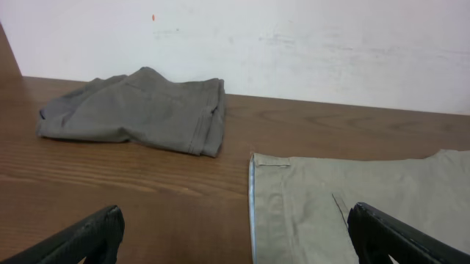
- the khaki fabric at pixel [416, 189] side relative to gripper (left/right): right
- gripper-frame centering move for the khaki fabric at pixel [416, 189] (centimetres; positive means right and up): 27.5, -16.5
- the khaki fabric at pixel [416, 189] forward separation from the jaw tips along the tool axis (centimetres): 21.6
